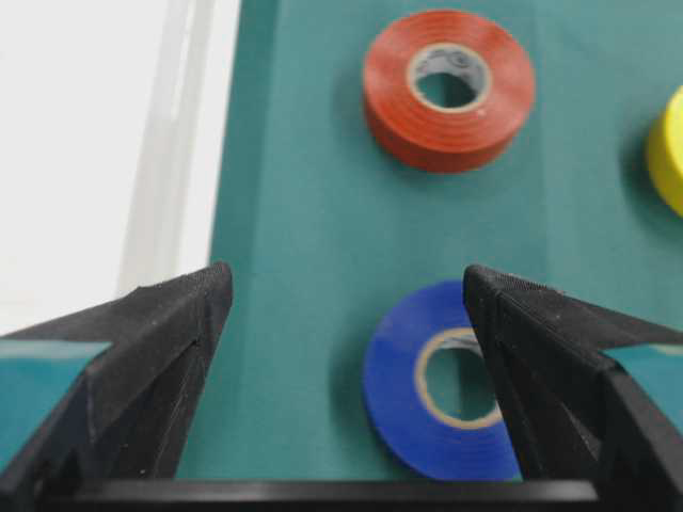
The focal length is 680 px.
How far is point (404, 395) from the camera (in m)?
0.242
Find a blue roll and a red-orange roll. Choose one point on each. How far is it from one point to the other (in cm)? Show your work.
Blue roll: pixel (444, 447), depth ≈ 23.4 cm
Red-orange roll: pixel (432, 138), depth ≈ 28.2 cm
Gap across the image ≈ 11.5 cm
Depth gap = 28.2 − 23.4 = 4.8 cm
Distance = √(gap across the image² + depth gap²) = √(11.5² + 4.8²) = 12.5 cm
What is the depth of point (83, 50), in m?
0.311
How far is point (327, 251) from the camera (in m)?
0.281
